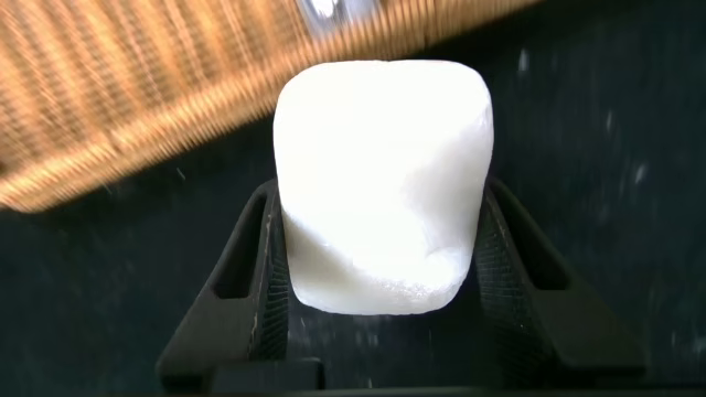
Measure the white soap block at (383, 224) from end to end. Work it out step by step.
Physical span: about 7.6 cm
Edge pixels: (383, 62), (383, 313)
Span in the image = 313 - 62 = 251 px
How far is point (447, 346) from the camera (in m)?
0.221
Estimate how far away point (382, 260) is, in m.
0.103
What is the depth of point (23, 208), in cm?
21.8
